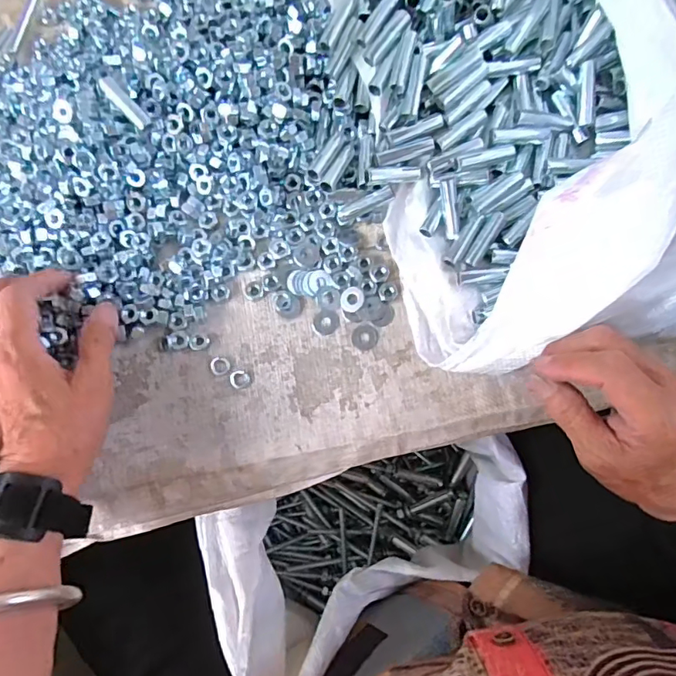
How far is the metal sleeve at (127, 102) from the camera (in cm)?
36.1
